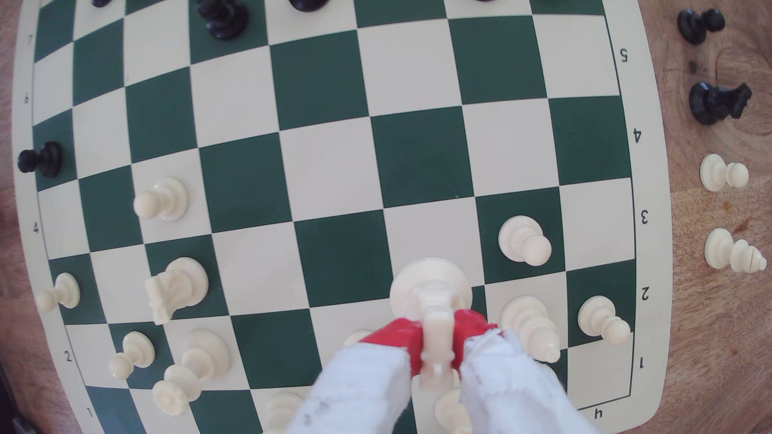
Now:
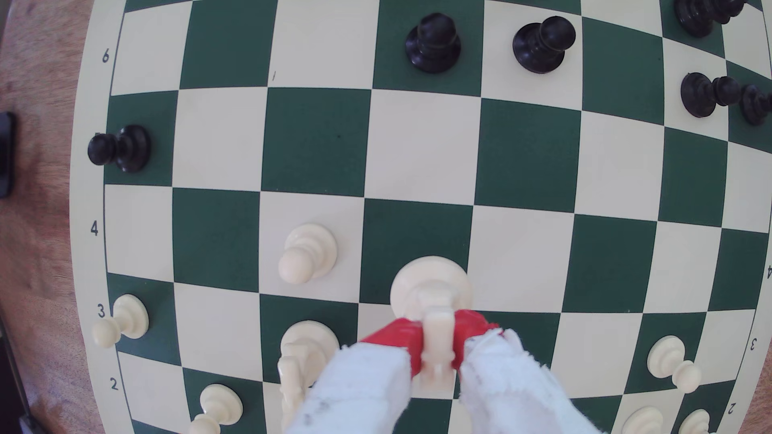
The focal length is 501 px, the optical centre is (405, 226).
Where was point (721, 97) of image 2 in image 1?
out of view
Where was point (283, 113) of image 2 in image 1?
[137, 103]
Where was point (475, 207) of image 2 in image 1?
[281, 132]
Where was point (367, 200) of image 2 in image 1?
[200, 149]
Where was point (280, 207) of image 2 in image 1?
[145, 172]
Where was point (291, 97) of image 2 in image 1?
[141, 89]
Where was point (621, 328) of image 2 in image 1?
[454, 213]
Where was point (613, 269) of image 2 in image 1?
[425, 157]
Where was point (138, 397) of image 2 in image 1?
[85, 362]
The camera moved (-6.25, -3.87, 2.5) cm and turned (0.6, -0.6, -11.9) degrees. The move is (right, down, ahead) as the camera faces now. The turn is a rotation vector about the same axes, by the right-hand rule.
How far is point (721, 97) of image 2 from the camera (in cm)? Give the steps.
In image 1: out of view, so can't triangulate
Estimated depth: about 13.7 cm
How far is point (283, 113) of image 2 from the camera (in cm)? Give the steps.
In image 1: (137, 103)
Lens distortion: too large to triangulate
Estimated depth: about 16.3 cm
